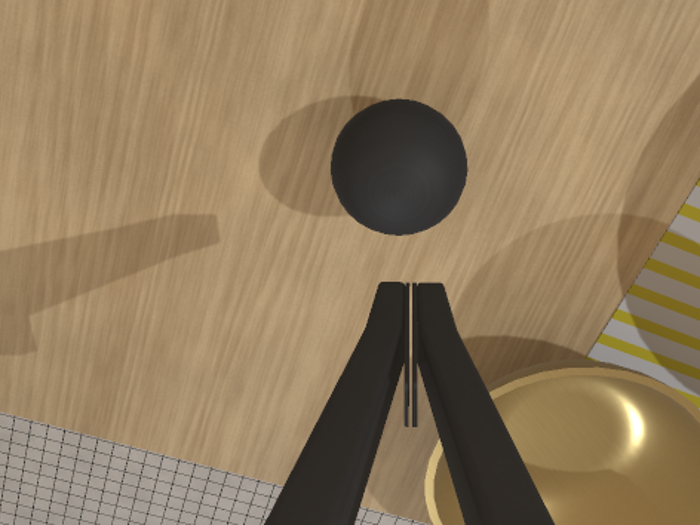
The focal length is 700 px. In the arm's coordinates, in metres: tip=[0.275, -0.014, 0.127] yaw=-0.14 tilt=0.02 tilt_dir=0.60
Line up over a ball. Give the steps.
Ball: at (399, 166)
Going straight down, the gripper lands at: (409, 224)
Error right in the picture ≈ -0.003 m
Error up in the picture ≈ 0.017 m
Picture right, in the arm's axes = (cos(yaw), sin(yaw)) = (cos(-0.14), sin(-0.14)) = (0.990, -0.140)
Picture up, in the arm's axes = (-sin(yaw), cos(yaw)) = (0.140, 0.990)
Move = error right * picture right + error up * picture up = -0.003 * (0.990, -0.140) + 0.017 * (0.140, 0.990) = (-0.001, 0.017) m
Goal = tip + move = (0.275, -0.014) + (-0.001, 0.017) = (0.274, 0.003) m
Length of the move = sqrt((-0.001)^2 + 0.017^2) = 0.017 m
Already lined up (within 0.02 m)? 0.017 < 0.02, so yes
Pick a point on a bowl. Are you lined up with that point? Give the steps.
Bowl: at (601, 448)
Going straight down, the gripper lands at: (409, 224)
Error right in the picture ≈ 0.072 m
Error up in the picture ≈ -0.110 m
Picture right, in the arm's axes = (cos(yaw), sin(yaw)) = (cos(-0.14), sin(-0.14)) = (0.990, -0.140)
Picture up, in the arm's axes = (-sin(yaw), cos(yaw)) = (0.140, 0.990)
Move = error right * picture right + error up * picture up = 0.072 * (0.990, -0.140) + (-0.110) * (0.140, 0.990) = (0.056, -0.119) m
Goal = tip + move = (0.275, -0.014) + (0.056, -0.119) = (0.331, -0.133) m
Length of the move = sqrt(0.056^2 + (-0.119)^2) = 0.132 m
Lined up (within 0.02 m)? 0.132 >= 0.02, so no
